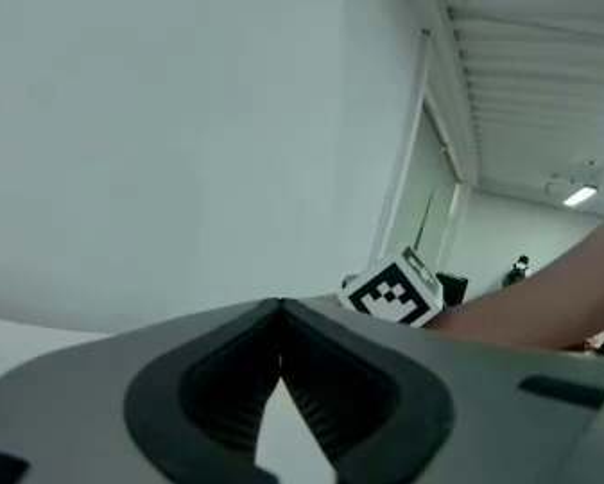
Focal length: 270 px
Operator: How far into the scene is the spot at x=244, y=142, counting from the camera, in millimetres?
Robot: 626 mm.
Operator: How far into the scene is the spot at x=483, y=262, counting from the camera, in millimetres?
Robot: 4303 mm.
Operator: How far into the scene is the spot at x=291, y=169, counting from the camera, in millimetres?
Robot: 794 mm.
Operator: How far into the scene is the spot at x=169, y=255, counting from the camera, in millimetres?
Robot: 581 mm.
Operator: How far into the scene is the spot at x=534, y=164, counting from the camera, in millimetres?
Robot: 3052 mm.
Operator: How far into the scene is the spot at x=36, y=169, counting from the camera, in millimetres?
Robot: 319 mm.
